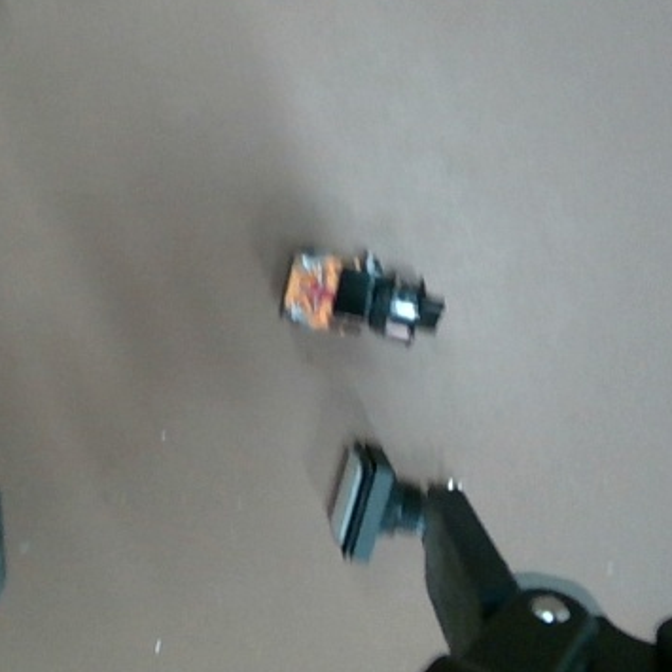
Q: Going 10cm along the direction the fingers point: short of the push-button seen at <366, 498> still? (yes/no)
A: yes
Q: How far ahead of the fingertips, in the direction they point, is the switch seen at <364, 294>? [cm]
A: 19cm
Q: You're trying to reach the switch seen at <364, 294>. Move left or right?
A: right
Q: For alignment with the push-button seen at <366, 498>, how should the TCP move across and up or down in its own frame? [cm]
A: right: 7cm, then down: 8cm
